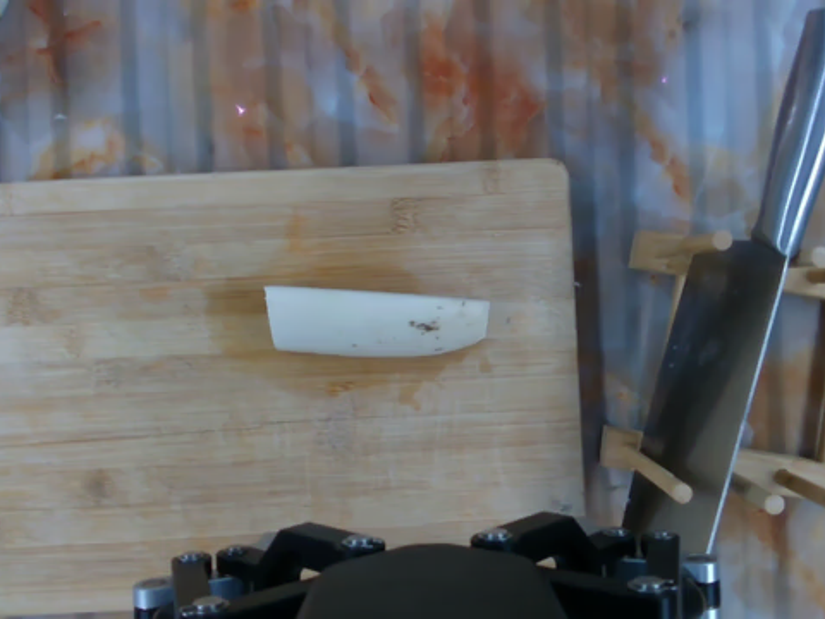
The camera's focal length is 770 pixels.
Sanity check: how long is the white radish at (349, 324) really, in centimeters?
11.3 cm
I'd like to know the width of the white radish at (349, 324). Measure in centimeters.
3.4 cm
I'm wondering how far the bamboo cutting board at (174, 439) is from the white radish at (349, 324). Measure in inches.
4.8 in
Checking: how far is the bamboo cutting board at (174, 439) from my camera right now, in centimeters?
42.6 cm
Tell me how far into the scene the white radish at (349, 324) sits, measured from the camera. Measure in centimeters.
39.6 cm
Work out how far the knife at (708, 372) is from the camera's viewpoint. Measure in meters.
0.387 m
